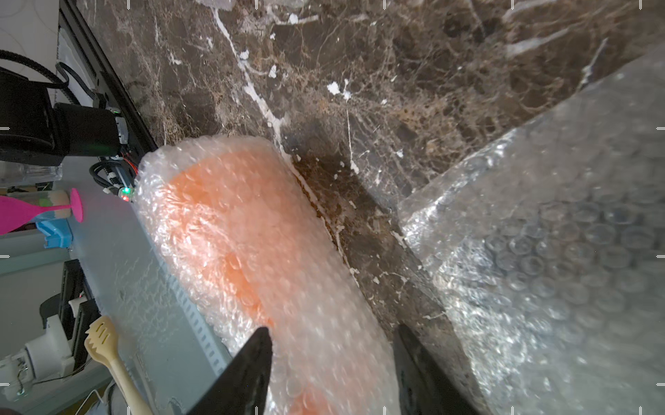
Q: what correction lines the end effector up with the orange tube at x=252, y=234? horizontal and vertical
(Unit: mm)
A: left by 46, up by 15
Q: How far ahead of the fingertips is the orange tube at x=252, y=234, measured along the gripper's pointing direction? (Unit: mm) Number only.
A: 49
